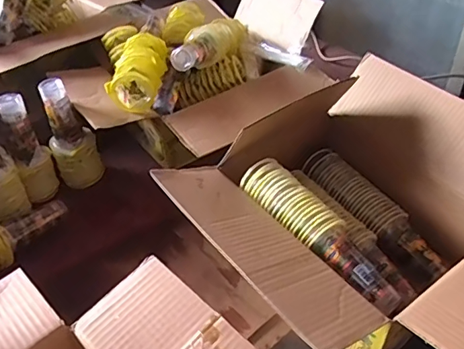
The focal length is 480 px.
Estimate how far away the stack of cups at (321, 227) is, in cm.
64.0
